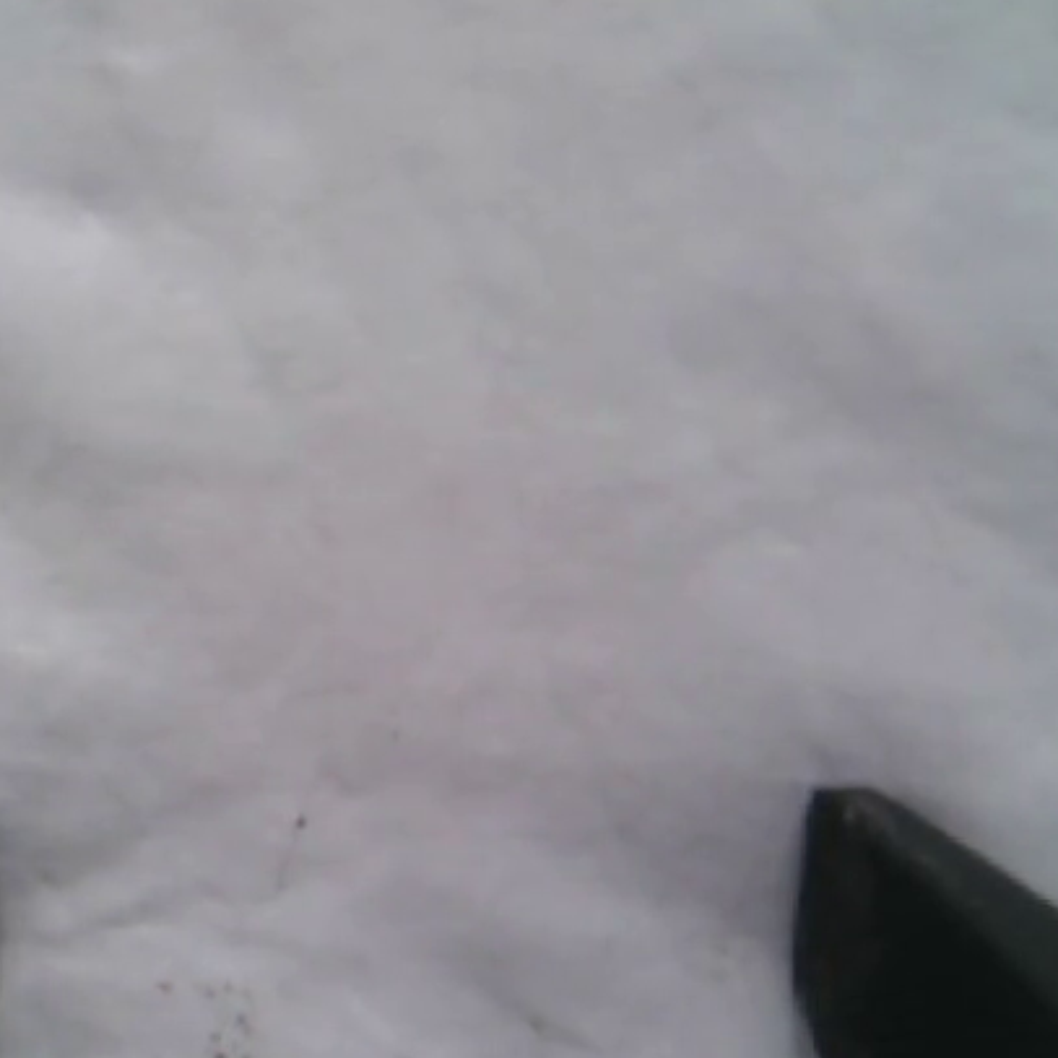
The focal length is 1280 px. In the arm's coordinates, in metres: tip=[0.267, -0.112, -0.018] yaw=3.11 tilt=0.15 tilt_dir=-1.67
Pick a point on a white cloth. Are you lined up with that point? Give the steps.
White cloth: pixel (375, 451)
Spot straight below the gripper: (397, 881)
Error right in the image ≈ -0.002 m
Error up in the image ≈ 0.041 m
Image right, in the arm's axes = (cos(yaw), sin(yaw)) = (cos(3.11), sin(3.11)) = (-1.000, 0.032)
Image up, in the arm's axes = (-sin(yaw), cos(yaw)) = (-0.032, -1.000)
Move = error right * image right + error up * image up = -0.002 * (-1.000, 0.032) + 0.041 * (-0.032, -1.000) = (0.001, -0.041) m
Goal = tip + move = (0.267, -0.112) + (0.001, -0.041) = (0.268, -0.153) m
Distance to move = sqrt(0.001^2 + (-0.041)^2) = 0.041 m
Lined up (within 0.02 m)? 0.041 >= 0.02, so no
